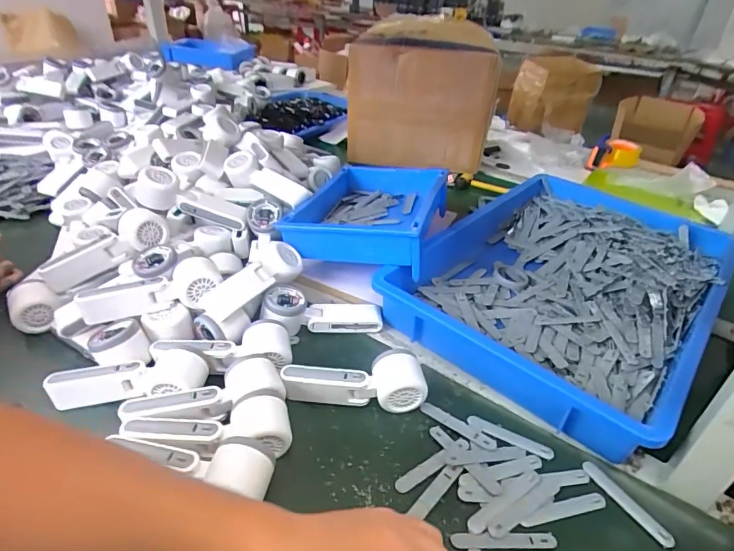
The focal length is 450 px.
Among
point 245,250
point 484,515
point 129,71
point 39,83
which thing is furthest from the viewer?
point 129,71

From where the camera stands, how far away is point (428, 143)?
1.114 metres

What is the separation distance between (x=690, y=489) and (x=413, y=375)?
294 mm

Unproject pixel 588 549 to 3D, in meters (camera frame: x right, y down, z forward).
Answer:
(0.206, 0.255, 0.416)

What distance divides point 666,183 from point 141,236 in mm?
1199

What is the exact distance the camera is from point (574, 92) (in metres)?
2.375

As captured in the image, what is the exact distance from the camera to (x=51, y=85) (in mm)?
1223

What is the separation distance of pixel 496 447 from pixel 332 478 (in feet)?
0.600

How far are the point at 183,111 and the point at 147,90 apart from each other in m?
0.219

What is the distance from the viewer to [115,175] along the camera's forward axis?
863 mm

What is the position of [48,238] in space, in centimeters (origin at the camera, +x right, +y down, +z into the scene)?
(-60.6, -7.1, 84.9)

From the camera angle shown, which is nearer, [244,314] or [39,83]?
[244,314]

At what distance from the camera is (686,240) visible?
76.9cm

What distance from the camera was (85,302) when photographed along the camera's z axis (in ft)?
1.804

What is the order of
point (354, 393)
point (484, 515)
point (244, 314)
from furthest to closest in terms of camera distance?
1. point (244, 314)
2. point (354, 393)
3. point (484, 515)

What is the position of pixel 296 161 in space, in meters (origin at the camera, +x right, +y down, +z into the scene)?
(-0.148, -0.239, 0.934)

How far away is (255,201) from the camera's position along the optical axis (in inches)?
29.50

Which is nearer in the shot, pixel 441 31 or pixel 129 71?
pixel 441 31

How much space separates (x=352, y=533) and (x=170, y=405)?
27.1 cm

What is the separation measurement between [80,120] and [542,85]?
2100 mm

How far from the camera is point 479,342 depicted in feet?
1.754

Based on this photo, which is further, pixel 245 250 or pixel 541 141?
pixel 541 141

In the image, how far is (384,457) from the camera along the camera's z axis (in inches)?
19.05
